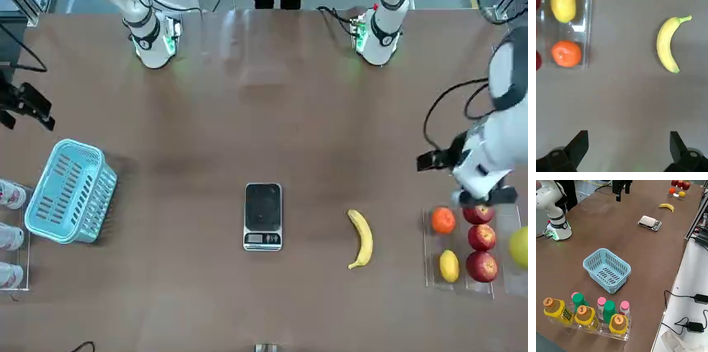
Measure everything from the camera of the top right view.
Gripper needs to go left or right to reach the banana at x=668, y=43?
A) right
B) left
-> A) right
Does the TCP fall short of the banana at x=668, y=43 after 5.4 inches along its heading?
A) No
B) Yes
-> B) Yes
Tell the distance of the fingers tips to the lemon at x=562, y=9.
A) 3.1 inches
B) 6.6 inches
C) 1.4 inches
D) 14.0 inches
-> D) 14.0 inches
